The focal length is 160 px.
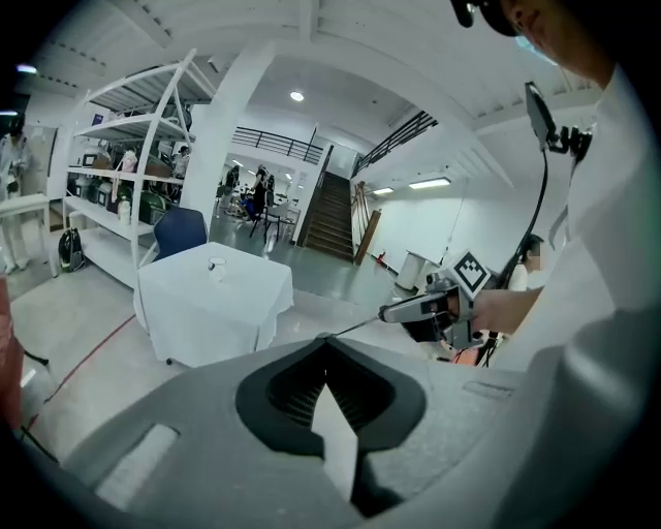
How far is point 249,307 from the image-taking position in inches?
22.38

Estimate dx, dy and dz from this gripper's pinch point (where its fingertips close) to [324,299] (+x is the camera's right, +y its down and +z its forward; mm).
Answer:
(-59, 371, 1664)

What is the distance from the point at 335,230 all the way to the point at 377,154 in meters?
2.961

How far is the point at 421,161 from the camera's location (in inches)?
102.56

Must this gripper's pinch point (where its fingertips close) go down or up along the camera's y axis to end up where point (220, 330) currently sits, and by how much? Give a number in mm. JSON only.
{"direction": "down", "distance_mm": 205}

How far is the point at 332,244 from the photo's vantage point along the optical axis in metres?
3.704

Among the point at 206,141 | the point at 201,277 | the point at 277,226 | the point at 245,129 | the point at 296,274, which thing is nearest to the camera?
the point at 201,277

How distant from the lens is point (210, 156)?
100.8cm

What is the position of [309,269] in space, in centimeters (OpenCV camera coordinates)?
(-31.0, 10.3, 239.7)

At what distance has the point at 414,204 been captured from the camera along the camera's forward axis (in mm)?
3753

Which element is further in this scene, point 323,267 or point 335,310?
point 323,267

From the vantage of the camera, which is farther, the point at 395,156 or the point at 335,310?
the point at 395,156

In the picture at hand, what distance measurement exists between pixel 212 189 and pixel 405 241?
4.029m

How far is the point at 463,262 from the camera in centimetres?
20.4

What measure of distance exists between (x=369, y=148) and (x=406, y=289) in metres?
6.250

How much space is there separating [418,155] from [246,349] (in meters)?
3.736

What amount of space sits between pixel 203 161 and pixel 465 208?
3.982m

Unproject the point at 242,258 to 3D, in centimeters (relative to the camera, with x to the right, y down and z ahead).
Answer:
(-57.1, -2.5, 94.5)

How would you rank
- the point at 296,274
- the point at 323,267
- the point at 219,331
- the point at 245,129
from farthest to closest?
1. the point at 245,129
2. the point at 323,267
3. the point at 296,274
4. the point at 219,331

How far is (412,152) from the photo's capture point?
2.443 metres

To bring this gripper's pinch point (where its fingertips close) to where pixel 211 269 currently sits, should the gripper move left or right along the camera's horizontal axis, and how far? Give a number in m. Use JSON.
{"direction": "left", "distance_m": 0.528}

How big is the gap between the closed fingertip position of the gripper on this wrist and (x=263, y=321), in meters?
0.523

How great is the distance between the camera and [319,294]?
1801 mm

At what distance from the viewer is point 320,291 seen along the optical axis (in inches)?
73.10

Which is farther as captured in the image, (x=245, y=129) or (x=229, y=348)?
(x=245, y=129)

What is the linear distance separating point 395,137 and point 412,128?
3.024 feet

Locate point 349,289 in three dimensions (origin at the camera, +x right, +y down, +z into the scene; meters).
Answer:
(0.289, 0.389, 2.182)
